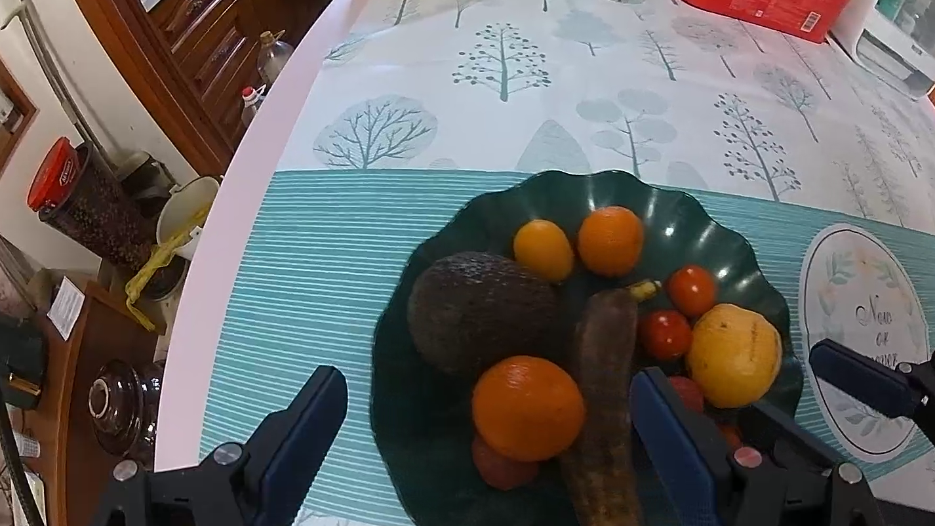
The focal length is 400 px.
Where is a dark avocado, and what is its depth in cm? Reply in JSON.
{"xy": [477, 310], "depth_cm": 16.9}
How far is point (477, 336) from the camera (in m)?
0.167
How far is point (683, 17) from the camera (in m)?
0.383
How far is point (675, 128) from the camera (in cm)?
29.3
